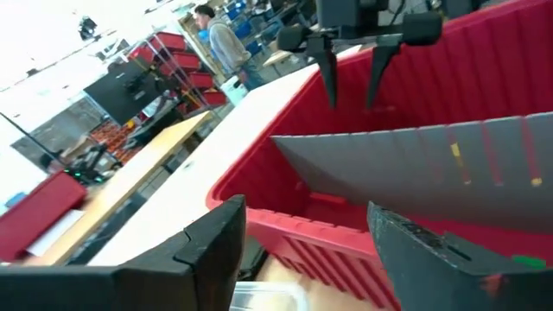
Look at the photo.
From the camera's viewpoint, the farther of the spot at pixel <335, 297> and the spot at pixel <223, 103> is the spot at pixel <223, 103>.
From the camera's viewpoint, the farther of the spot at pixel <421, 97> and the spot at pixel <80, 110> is the spot at pixel <80, 110>.
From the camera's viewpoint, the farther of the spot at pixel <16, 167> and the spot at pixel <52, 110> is the spot at pixel <52, 110>.
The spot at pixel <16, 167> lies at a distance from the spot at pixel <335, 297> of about 384 cm.
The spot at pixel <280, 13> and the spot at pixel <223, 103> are 152 cm apart.
